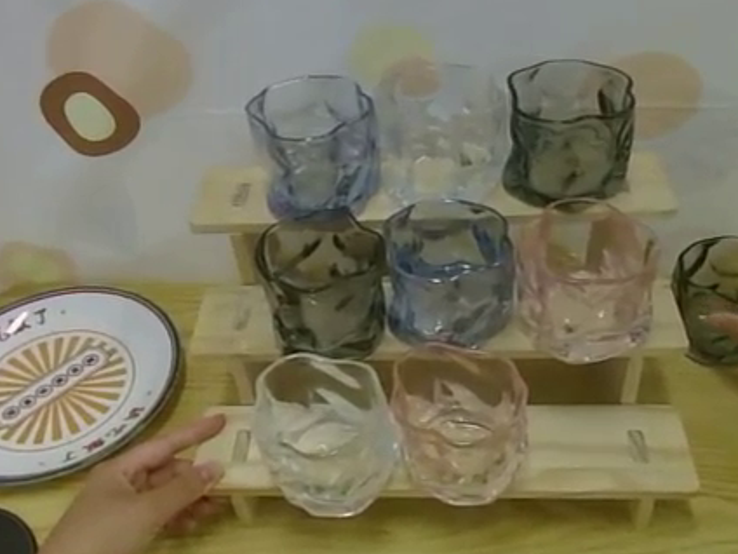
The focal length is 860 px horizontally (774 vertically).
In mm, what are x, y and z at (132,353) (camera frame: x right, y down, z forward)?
(-183, 65, 667)

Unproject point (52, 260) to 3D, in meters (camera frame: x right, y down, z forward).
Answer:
(-0.266, -0.016, 0.718)

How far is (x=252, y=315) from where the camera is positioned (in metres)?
0.55

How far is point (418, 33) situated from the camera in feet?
1.71

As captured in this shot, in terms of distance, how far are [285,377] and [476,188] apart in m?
0.17

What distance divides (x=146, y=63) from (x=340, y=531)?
1.165ft

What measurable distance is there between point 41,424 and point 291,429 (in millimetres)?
216

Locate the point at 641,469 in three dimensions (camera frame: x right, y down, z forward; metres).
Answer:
(0.157, 0.123, 0.514)

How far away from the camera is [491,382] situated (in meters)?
0.51

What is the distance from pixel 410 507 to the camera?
559 millimetres

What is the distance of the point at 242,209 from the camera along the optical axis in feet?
1.80

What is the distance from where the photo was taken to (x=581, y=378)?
69.7 centimetres

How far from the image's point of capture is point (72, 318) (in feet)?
2.28

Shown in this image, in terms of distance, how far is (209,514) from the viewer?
554mm

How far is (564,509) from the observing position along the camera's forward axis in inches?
21.58
